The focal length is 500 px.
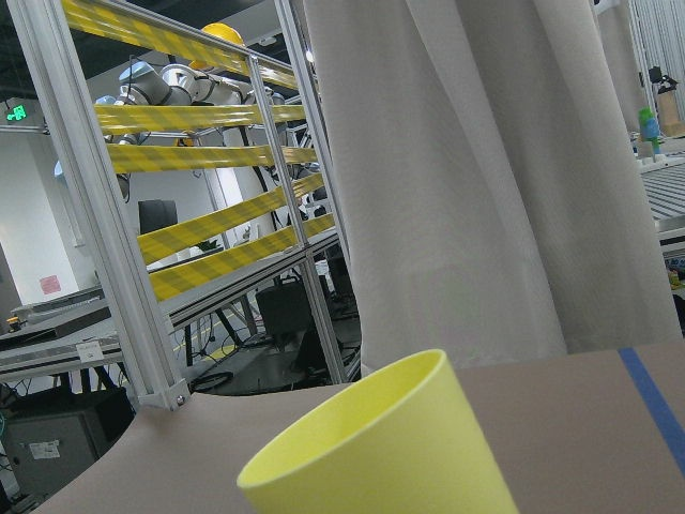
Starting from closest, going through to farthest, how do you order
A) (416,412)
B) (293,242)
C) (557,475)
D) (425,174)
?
(416,412) → (557,475) → (425,174) → (293,242)

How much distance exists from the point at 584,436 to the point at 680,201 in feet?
2.830

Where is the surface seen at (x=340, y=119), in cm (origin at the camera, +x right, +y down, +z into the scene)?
(-0.3, -26.6, 94.6)

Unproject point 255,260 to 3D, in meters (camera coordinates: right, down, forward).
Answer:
(-0.342, 0.006, 1.951)

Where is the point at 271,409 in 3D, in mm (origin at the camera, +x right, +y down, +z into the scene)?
(-60, 127, 419)

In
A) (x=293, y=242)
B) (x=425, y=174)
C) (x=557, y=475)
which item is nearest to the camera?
(x=557, y=475)

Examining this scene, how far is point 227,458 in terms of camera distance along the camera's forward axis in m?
0.359

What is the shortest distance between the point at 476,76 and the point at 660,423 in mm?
687

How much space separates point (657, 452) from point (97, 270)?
42.7cm

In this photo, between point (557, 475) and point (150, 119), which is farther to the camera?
point (150, 119)

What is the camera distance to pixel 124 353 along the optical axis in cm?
45.2

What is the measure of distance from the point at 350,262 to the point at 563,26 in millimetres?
536

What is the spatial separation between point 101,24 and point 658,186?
153.5 centimetres

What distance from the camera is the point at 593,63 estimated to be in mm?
746

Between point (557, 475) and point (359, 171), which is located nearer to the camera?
point (557, 475)

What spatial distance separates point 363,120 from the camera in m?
0.961

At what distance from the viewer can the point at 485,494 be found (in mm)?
144

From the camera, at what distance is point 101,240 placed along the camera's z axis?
43.5 cm

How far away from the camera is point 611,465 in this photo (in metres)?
0.240

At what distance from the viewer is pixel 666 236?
0.826 meters

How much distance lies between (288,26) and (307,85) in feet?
0.383

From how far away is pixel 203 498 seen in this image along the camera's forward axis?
318mm
